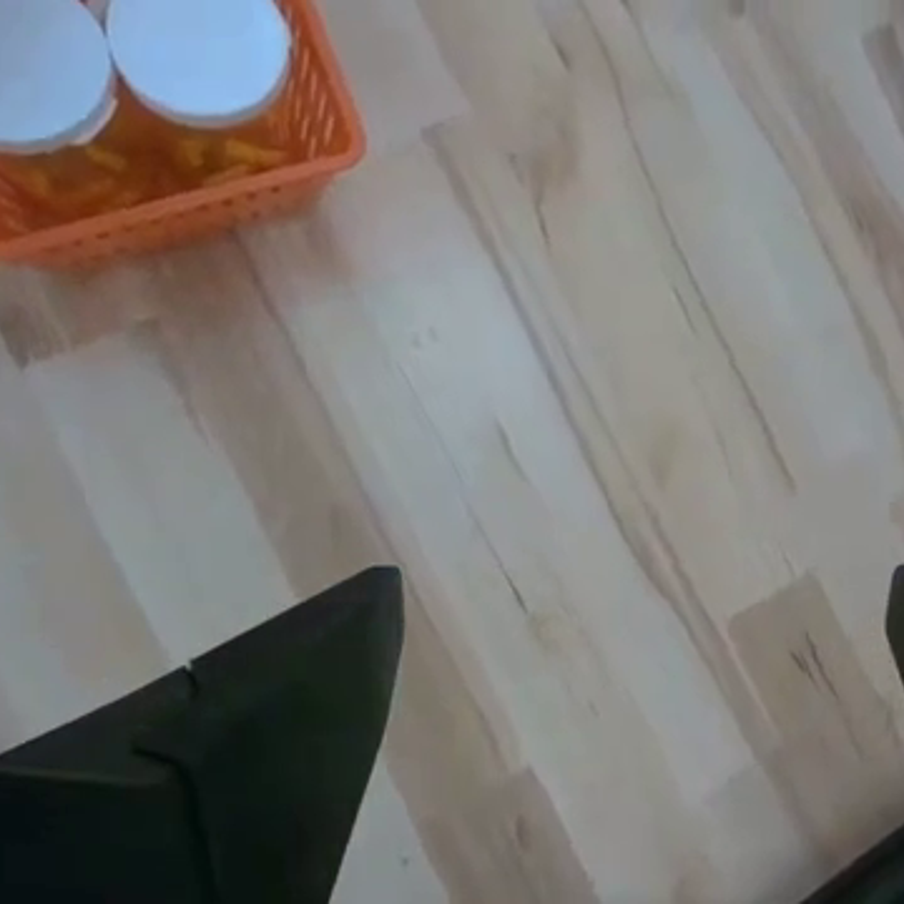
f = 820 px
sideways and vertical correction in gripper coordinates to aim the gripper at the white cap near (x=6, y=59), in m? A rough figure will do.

0.15 meters left, then 0.08 meters up.

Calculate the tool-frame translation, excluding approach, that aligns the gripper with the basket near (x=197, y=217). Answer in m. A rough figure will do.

0.12 meters left, then 0.04 meters up.

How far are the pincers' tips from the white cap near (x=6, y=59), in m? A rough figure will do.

0.21 meters.

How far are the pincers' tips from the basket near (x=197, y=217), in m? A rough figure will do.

0.20 meters.

